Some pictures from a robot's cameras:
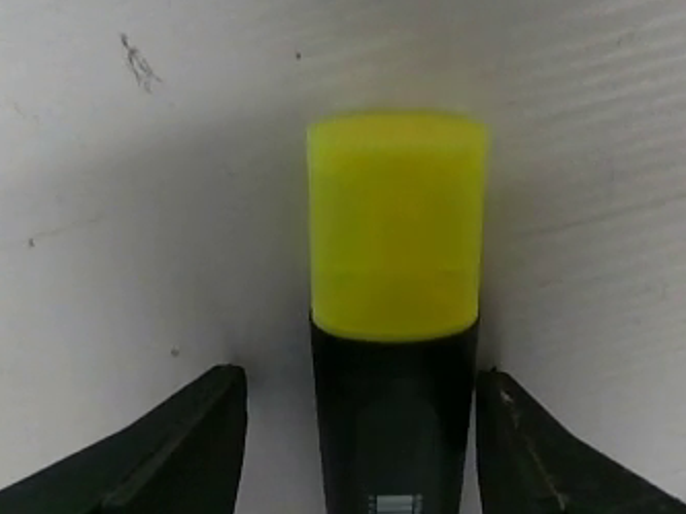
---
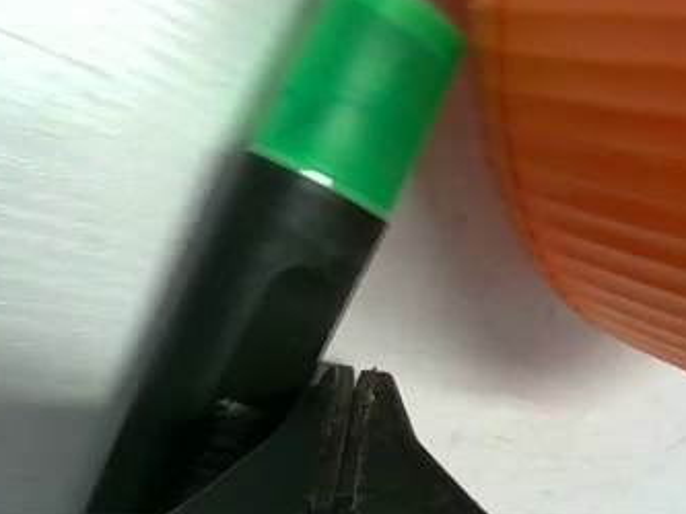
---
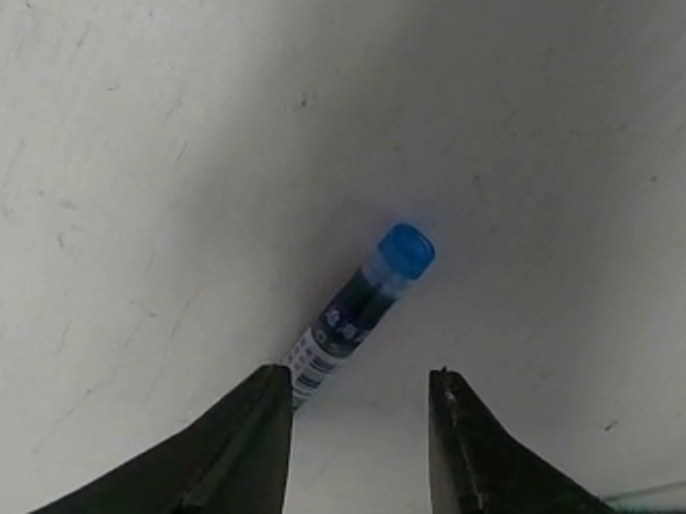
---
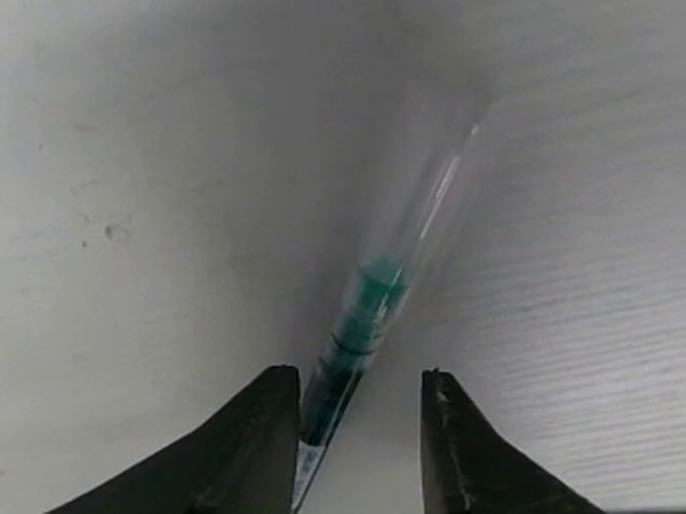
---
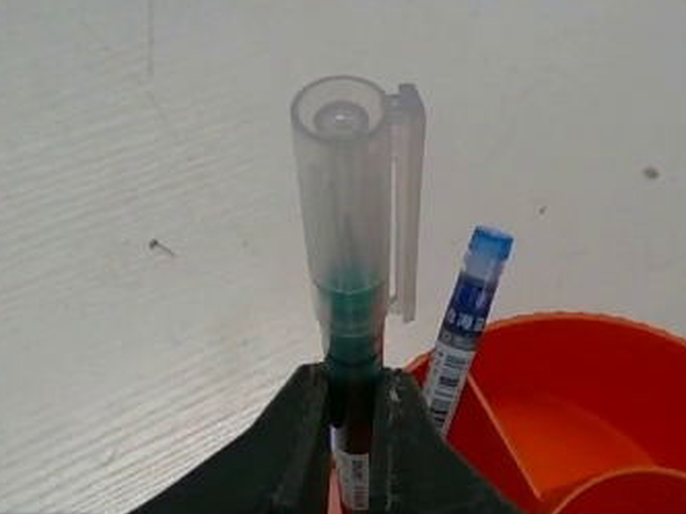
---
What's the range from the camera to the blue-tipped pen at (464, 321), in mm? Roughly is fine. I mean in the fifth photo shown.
185 millimeters
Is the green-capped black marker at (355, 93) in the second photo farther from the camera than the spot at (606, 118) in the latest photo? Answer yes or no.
no
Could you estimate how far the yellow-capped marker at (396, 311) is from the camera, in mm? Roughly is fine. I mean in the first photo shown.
124 millimeters
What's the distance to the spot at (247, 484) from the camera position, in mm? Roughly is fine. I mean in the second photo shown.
90 millimeters
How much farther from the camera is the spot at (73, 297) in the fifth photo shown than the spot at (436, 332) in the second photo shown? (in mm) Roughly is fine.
121 millimeters
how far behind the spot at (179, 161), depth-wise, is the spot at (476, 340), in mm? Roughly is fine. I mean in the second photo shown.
51 millimeters
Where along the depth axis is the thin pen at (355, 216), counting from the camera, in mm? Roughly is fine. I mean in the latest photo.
111 millimeters
